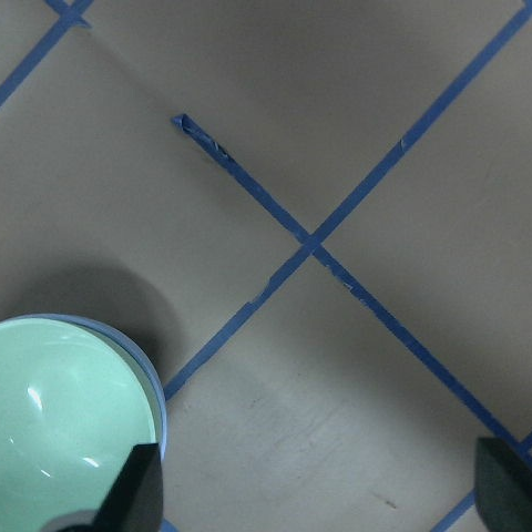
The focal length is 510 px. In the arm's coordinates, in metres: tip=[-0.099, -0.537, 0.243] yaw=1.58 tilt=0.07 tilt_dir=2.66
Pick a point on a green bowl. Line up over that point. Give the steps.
Green bowl: pixel (41, 407)
Where the gripper would land: (283, 326)
Offset right in the image: about -0.183 m
Offset up in the image: about -0.054 m
Image right, in the arm's axes = (cos(yaw), sin(yaw)) = (cos(1.58), sin(1.58)) = (-0.009, 1.000)
Image up, in the arm's axes = (-sin(yaw), cos(yaw)) = (-1.000, -0.009)
Move = offset right * image right + offset up * image up = -0.183 * (-0.009, 1.000) + (-0.054) * (-1.000, -0.009) = (0.056, -0.183) m
Goal = tip + move = (-0.099, -0.537) + (0.056, -0.183) = (-0.043, -0.720) m
Length of the move = sqrt(0.056^2 + (-0.183)^2) = 0.191 m
Lined up already (within 0.02 m)? 0.191 >= 0.02, so no
